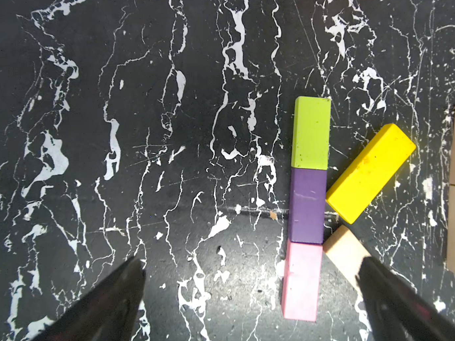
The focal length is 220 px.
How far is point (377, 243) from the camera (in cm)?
21.1
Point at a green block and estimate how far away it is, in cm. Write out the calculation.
Position in the image: (312, 113)
Edge pixels: (309, 168), (313, 97)
Apparent span = sqrt((313 - 309)^2 + (168 - 97)^2) = 71 px
Actual span ≈ 6.0 cm
Distance = focal length * actual span / apparent span = 220 * 6.0 / 71 = 18.6 cm
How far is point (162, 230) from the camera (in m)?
0.203
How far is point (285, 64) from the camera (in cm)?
21.4
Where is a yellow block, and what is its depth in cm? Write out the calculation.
Position in the image: (363, 179)
Edge pixels: (336, 211), (403, 133)
Apparent span = sqrt((403 - 336)^2 + (211 - 133)^2) = 103 px
Actual span ≈ 9.1 cm
Distance = focal length * actual span / apparent span = 220 * 9.1 / 103 = 19.4 cm
